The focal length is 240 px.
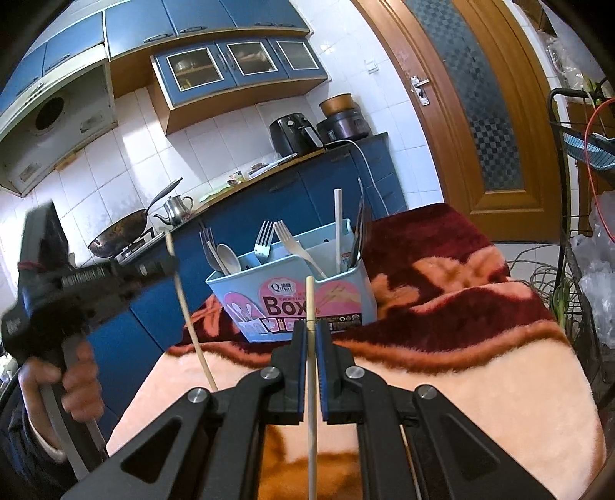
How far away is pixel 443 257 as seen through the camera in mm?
285

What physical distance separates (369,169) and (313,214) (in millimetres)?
416

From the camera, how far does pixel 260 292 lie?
26.0cm

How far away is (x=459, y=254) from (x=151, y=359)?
0.924 meters

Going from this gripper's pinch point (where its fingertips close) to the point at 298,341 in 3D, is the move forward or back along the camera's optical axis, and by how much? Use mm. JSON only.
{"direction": "back", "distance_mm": 28}

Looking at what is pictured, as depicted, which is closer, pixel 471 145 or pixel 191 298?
pixel 191 298

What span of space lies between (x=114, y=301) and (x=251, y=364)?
176 mm

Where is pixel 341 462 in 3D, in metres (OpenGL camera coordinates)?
(0.024, -0.143, -0.128)

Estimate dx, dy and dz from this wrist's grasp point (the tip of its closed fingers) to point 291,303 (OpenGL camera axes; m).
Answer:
(-0.020, -0.004, -0.128)

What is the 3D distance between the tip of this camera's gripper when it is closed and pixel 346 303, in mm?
124

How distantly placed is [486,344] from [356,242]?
15.4 cm

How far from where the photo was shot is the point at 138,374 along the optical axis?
2.053 feet

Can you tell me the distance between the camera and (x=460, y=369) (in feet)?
0.493

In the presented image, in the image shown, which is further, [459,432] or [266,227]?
[266,227]

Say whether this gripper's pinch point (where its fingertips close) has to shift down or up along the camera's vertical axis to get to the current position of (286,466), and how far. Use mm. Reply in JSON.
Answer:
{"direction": "down", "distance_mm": 123}

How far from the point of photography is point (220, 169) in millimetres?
1224

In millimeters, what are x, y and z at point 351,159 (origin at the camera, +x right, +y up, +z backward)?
(226, 566, -1142)

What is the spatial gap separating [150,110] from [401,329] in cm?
155.1

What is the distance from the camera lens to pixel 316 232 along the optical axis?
0.278 metres

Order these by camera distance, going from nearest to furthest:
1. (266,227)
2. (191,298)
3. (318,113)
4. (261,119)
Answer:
(266,227) < (191,298) < (261,119) < (318,113)

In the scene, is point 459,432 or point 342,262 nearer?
point 459,432

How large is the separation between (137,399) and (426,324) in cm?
45.3

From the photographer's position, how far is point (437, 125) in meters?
0.954

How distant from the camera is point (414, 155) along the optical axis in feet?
4.096

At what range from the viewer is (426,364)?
0.173 metres

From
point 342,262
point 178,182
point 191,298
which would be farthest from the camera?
point 178,182

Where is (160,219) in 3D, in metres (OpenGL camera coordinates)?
(-0.744, 0.241, -1.006)
